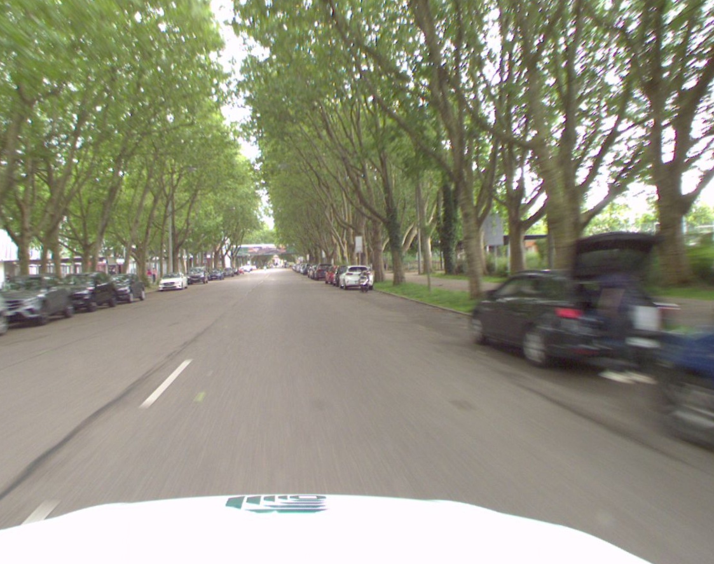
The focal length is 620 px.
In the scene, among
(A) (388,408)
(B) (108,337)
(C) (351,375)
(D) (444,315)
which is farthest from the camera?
(D) (444,315)

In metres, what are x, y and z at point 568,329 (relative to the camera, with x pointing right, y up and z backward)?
(2.77, -0.63, -8.92)

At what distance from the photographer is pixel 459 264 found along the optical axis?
5349cm

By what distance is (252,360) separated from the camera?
9.83 meters

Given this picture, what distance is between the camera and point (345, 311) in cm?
2042

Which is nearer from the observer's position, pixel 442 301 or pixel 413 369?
pixel 413 369

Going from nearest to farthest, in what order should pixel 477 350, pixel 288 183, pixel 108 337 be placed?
pixel 477 350 < pixel 108 337 < pixel 288 183

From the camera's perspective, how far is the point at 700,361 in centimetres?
563

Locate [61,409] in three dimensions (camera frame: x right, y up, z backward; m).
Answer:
(-3.19, -1.35, -6.25)

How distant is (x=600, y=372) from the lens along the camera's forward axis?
9058mm

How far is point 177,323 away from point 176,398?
983 centimetres

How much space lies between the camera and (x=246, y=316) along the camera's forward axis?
1825 cm

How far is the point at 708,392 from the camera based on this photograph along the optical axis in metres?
5.64

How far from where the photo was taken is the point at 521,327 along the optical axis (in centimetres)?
1010

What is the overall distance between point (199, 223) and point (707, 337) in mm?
75847

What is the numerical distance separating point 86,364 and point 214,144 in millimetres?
40378

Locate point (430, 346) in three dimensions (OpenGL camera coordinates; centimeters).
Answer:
(123, -115, -1170)

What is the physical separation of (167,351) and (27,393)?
3.76 meters

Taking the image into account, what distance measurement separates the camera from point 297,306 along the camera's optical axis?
2297 centimetres

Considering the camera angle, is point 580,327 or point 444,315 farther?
point 444,315

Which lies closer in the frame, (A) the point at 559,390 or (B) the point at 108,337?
(A) the point at 559,390

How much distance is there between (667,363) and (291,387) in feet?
13.0

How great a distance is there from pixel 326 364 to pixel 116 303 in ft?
65.4
